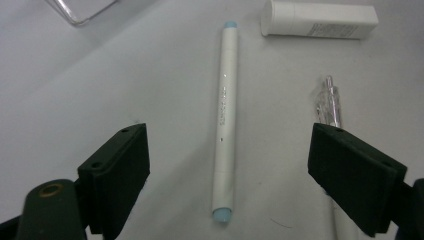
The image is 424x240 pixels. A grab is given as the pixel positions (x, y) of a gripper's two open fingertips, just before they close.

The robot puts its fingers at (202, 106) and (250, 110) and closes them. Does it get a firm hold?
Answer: Yes

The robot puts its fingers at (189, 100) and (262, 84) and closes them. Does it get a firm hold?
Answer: Yes

